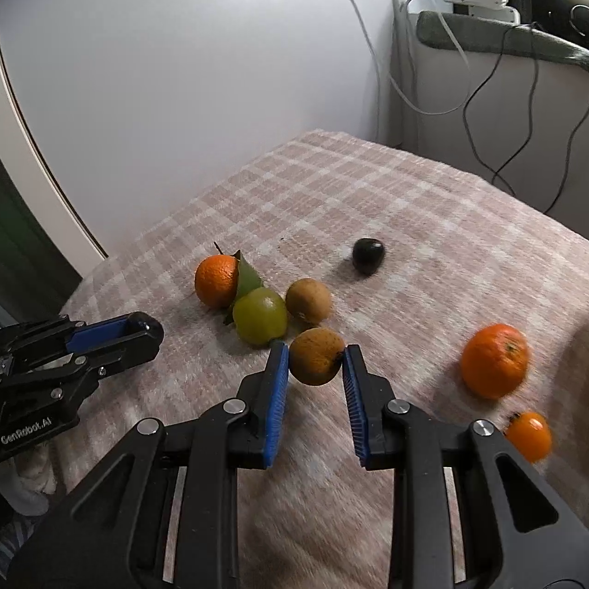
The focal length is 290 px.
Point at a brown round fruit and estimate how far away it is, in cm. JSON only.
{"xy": [316, 356], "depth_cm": 11.5}
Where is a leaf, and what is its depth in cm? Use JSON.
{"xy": [247, 277], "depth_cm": 17.7}
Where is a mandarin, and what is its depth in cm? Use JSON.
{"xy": [495, 361], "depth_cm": 10.7}
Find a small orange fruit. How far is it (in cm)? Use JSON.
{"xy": [530, 435], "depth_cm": 8.9}
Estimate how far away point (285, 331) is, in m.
0.165
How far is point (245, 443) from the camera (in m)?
0.066
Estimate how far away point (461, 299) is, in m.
0.165
